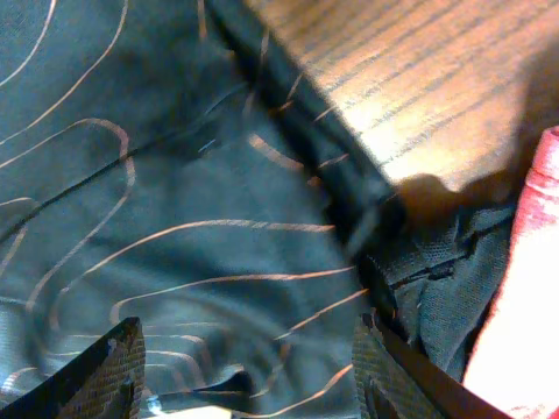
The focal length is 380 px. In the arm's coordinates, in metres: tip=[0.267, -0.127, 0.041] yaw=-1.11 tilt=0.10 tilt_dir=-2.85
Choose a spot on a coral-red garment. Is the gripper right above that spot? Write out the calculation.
Coral-red garment: pixel (547, 347)
Where the gripper would land: (248, 236)
Offset right in the image ~ 0.120 m
Offset up in the image ~ -0.045 m
Image right, in the arm's axes = (cos(yaw), sin(yaw)) = (cos(-1.11), sin(-1.11)) = (0.445, -0.896)
Image up, in the arm's axes = (-sin(yaw), cos(yaw)) = (0.896, 0.445)
Move = offset right * image right + offset up * image up = 0.120 * (0.445, -0.896) + (-0.045) * (0.896, 0.445) = (0.013, -0.128) m
New position = tip + move = (0.267, -0.127) + (0.013, -0.128) = (0.280, -0.255) m
Distance to move = sqrt(0.013**2 + (-0.128)**2) = 0.129 m
Lined up (within 0.02 m)? 0.129 >= 0.02, so no
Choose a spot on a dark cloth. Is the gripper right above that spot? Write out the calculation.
Dark cloth: pixel (126, 175)
Where the gripper would land: (248, 236)
Offset right in the image ~ -0.041 m
Offset up in the image ~ 0.023 m
Image right, in the arm's axes = (cos(yaw), sin(yaw)) = (cos(-1.11), sin(-1.11)) = (0.445, -0.896)
Image up, in the arm's axes = (-sin(yaw), cos(yaw)) = (0.896, 0.445)
Move = offset right * image right + offset up * image up = -0.041 * (0.445, -0.896) + 0.023 * (0.896, 0.445) = (0.002, 0.047) m
New position = tip + move = (0.267, -0.127) + (0.002, 0.047) = (0.269, -0.080) m
Distance to move = sqrt(0.002**2 + 0.047**2) = 0.047 m
Lined up (within 0.02 m)? 0.047 >= 0.02, so no
